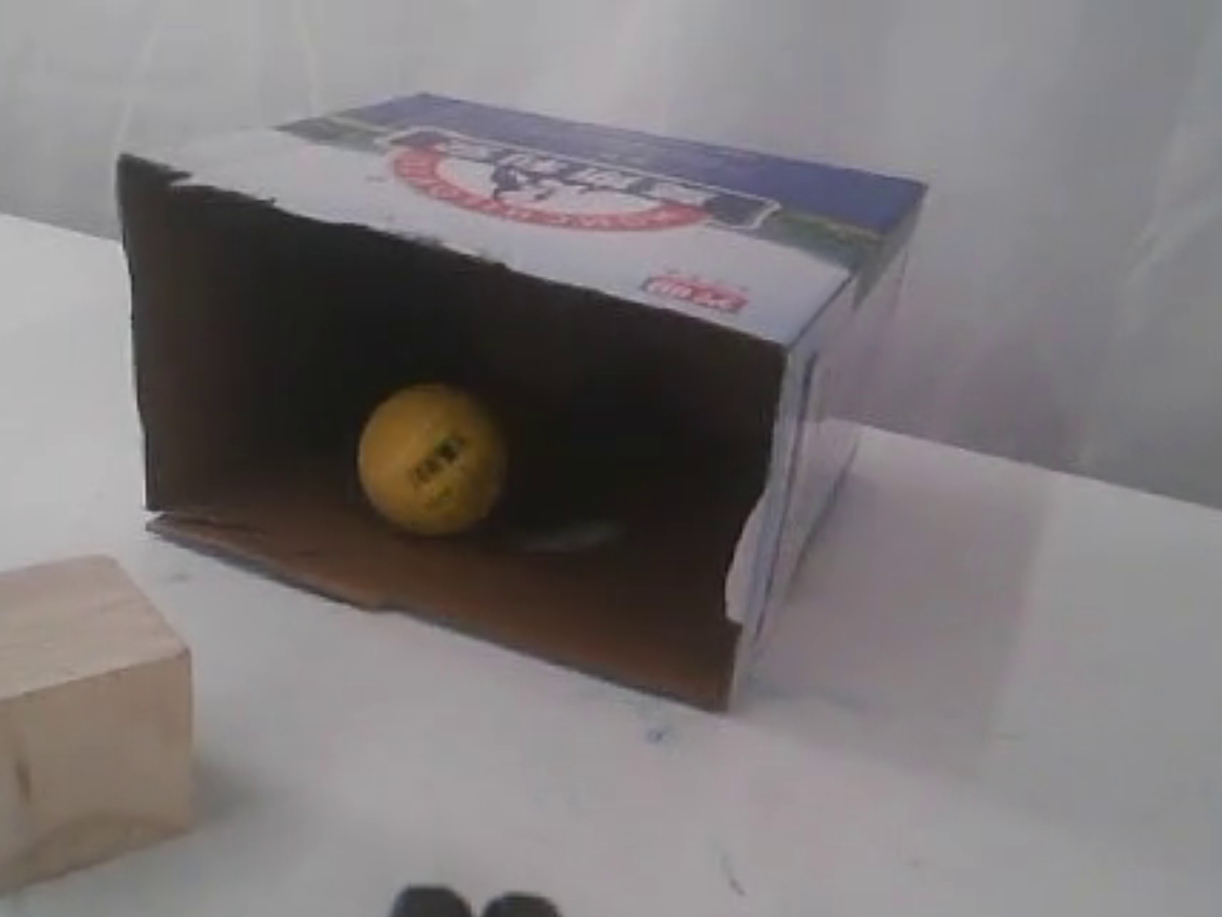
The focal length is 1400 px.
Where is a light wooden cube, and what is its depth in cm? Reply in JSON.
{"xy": [41, 724], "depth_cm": 35.3}
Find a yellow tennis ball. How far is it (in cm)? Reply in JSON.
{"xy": [432, 464], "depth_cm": 52.2}
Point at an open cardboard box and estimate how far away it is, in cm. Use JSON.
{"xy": [798, 429], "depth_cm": 44.4}
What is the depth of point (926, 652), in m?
0.517
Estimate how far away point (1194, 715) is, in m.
0.495
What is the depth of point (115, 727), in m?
0.366
